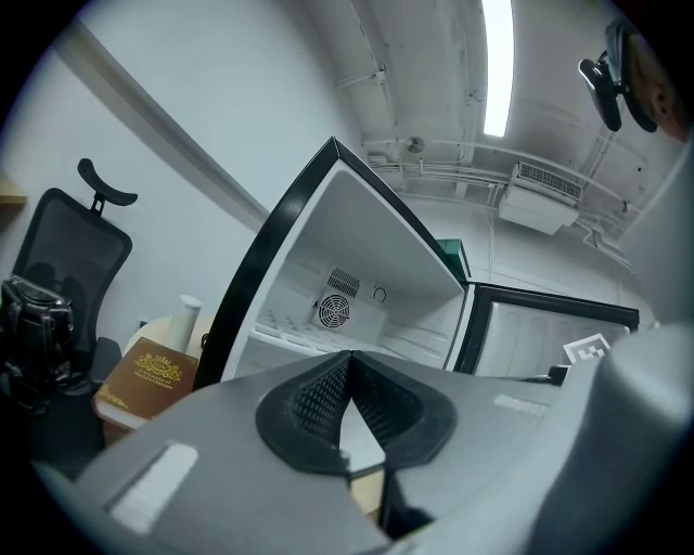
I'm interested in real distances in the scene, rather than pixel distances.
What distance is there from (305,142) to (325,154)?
1258mm

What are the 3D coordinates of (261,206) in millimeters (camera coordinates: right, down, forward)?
(-546, -434, 911)

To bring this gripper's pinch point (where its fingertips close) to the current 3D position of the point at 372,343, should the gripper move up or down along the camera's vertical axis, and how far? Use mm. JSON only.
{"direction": "down", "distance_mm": 140}

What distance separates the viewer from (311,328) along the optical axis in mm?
342

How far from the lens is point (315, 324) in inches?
13.86

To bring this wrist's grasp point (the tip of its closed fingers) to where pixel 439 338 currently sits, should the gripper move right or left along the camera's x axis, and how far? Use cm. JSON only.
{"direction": "right", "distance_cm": 19.3}

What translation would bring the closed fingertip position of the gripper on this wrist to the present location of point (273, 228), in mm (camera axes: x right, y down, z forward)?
(-68, -92, 12)

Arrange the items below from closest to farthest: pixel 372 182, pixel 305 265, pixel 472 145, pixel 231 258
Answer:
pixel 372 182
pixel 305 265
pixel 231 258
pixel 472 145

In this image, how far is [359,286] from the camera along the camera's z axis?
16.54 inches

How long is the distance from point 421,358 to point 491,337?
157 mm

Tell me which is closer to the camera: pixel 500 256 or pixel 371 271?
pixel 371 271

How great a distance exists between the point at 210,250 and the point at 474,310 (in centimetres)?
114.7

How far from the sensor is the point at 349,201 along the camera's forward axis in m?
0.20

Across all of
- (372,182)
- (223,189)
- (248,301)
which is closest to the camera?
(248,301)

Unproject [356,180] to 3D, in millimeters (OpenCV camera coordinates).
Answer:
(8, -107, 168)

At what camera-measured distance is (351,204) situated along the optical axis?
20.5 centimetres

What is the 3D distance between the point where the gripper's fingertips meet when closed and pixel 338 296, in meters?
0.27

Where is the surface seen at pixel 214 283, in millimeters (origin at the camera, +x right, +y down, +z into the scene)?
(-797, 47, 807)

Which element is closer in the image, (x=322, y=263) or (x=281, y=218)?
(x=281, y=218)

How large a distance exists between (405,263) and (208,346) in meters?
0.31

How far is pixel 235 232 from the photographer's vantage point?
84.6cm

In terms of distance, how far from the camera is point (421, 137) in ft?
4.43

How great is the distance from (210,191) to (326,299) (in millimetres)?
887

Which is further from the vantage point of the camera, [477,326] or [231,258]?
[231,258]

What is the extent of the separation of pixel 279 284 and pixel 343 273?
151mm

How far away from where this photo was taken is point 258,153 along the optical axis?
2.507 feet

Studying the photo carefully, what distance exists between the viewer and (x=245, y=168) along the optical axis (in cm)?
73.7
